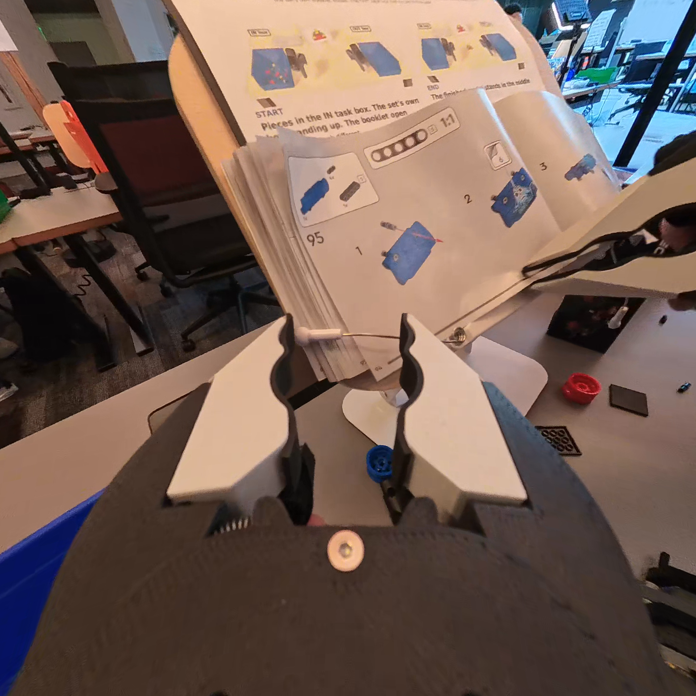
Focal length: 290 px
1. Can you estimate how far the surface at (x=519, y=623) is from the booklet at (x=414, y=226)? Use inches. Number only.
6.6
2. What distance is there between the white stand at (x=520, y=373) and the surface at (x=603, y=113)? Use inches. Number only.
223.9
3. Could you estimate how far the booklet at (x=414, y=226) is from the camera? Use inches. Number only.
6.6
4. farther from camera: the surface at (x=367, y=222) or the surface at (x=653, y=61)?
surface at (x=653, y=61)
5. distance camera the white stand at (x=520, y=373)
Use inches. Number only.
14.4
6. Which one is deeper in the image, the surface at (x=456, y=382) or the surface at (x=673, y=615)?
surface at (x=673, y=615)
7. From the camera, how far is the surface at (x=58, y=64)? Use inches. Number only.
26.4
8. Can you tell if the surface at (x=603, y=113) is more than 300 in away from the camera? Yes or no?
No
